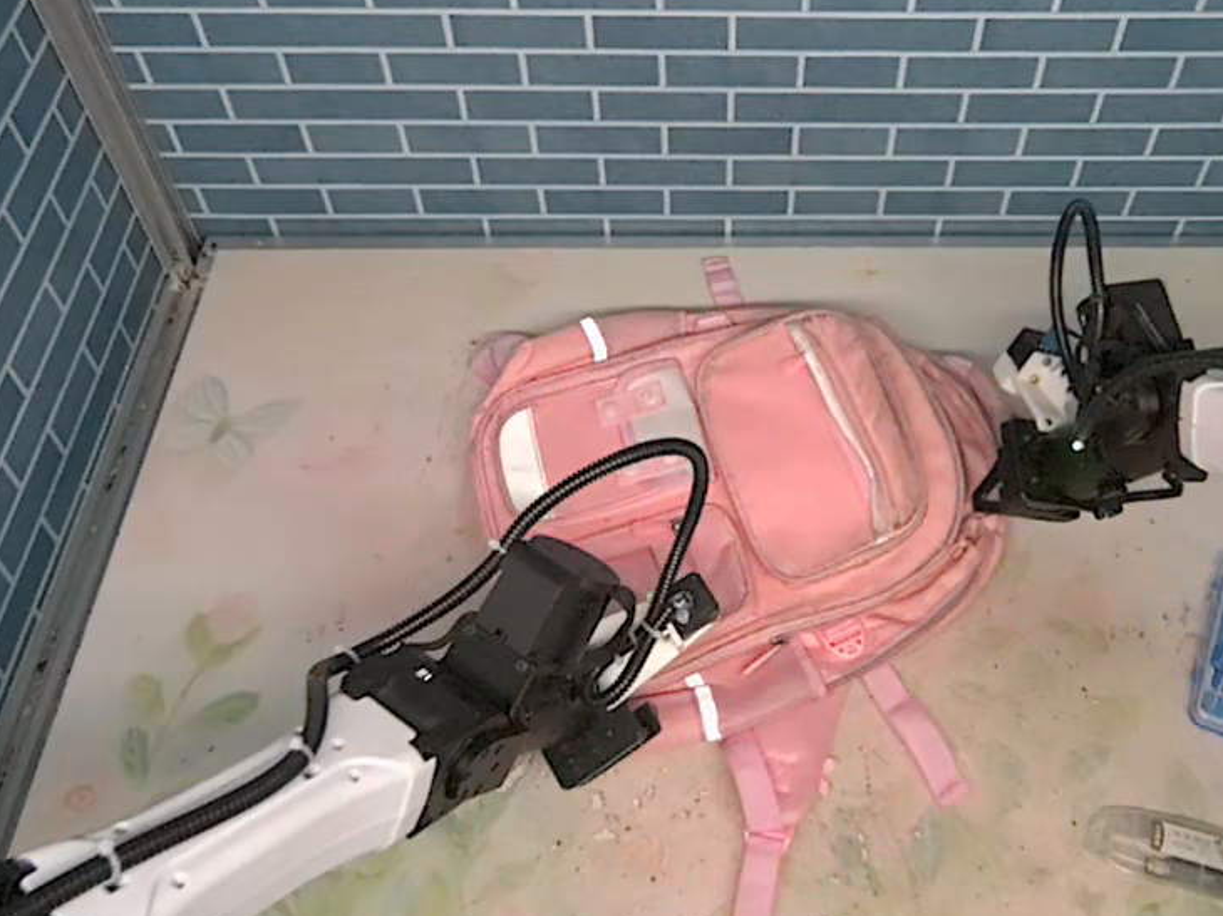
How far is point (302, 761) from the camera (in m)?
0.548
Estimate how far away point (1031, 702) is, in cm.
93.4
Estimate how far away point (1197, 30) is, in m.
1.084
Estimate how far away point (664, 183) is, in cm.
122.4
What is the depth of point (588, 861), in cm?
85.9
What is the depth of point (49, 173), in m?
1.046
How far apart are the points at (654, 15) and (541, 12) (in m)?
0.097
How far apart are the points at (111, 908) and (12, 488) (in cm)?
64.9
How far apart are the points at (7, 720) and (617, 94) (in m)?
0.722
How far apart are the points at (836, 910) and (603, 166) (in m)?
0.700
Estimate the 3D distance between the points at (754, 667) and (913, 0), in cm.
57.5
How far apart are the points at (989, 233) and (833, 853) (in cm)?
65.7
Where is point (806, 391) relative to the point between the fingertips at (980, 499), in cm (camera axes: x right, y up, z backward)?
-14.0, 8.8, 0.1
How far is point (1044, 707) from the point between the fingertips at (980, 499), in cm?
16.5
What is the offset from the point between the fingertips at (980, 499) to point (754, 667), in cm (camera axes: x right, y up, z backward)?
-18.4, -11.2, 9.0
